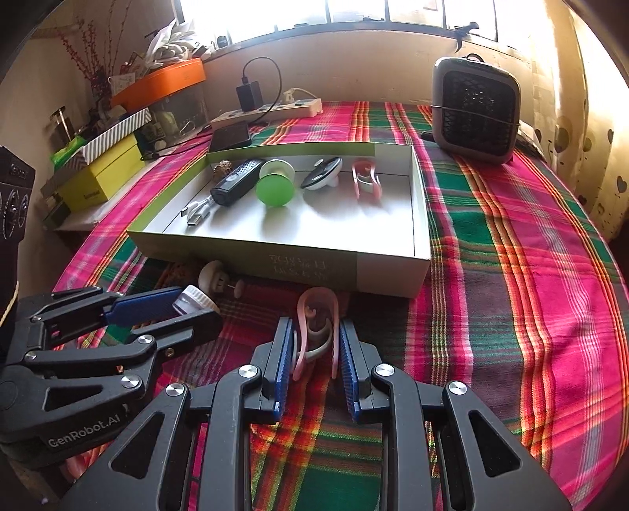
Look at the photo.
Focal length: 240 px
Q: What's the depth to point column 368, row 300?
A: about 14.1 cm
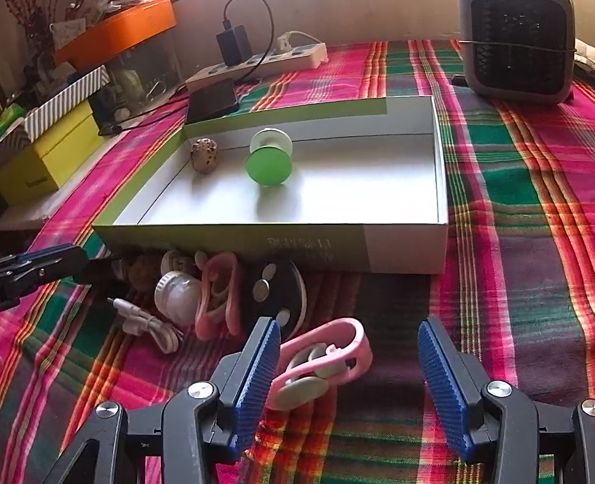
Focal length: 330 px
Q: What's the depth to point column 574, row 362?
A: about 10.0 cm
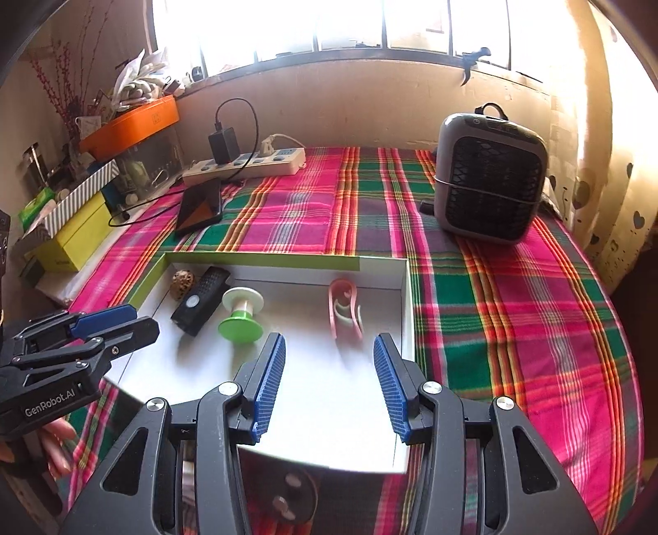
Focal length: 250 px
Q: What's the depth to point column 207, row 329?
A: about 19.9 cm
